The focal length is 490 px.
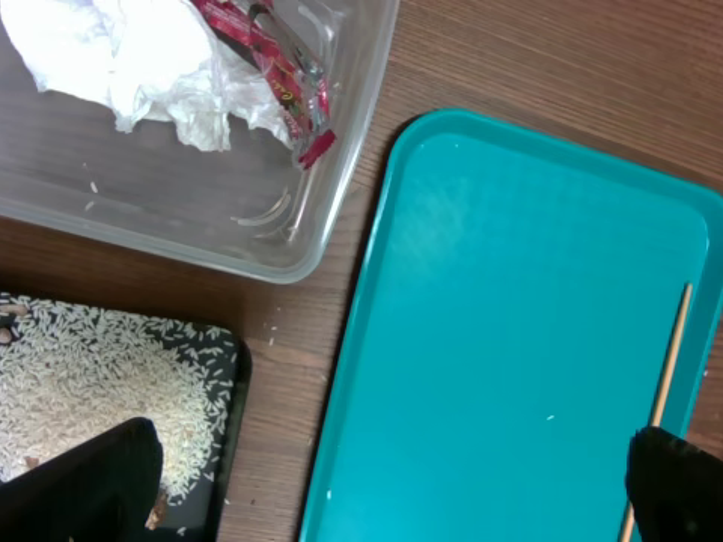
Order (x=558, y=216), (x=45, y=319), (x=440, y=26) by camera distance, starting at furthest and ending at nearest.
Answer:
(x=558, y=216), (x=440, y=26), (x=45, y=319)

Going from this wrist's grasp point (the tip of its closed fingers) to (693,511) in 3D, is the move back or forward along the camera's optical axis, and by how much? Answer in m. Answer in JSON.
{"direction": "back", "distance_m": 0.023}

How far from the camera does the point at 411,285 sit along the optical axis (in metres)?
0.357

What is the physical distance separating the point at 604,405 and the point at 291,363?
0.852 ft

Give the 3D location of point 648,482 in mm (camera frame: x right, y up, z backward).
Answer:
(52, -39, -85)

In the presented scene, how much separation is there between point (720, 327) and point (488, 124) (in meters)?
0.282

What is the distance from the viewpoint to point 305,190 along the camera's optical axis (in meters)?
0.333

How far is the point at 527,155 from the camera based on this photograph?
36.0 centimetres

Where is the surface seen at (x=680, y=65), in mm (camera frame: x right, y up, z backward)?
(257, 166, -375)

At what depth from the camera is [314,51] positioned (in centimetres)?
32.8

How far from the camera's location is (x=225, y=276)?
1.107 ft

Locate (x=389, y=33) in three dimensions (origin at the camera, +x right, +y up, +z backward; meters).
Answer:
(0.014, 0.114, -0.234)

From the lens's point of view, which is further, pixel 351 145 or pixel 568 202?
pixel 568 202

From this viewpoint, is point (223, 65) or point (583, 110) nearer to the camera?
point (223, 65)

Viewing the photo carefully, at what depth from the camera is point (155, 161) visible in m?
0.318

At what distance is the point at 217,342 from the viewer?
336 mm

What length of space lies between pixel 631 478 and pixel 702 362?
0.380 meters

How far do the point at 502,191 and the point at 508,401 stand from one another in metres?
0.163

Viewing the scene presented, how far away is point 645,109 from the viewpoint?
1.225ft

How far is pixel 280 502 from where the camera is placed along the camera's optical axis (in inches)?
14.14

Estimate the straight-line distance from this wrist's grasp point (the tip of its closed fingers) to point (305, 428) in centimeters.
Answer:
27.7

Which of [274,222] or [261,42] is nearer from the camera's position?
[261,42]

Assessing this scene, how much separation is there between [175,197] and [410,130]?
16.1 centimetres

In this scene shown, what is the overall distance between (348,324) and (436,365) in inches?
3.00

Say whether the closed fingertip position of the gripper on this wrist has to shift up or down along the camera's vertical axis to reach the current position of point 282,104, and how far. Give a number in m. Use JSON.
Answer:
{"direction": "up", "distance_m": 0.131}

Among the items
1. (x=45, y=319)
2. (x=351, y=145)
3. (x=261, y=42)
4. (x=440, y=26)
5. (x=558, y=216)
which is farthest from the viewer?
(x=558, y=216)

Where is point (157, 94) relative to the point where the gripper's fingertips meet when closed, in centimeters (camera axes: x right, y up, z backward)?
(-11.7, 13.1, -18.1)
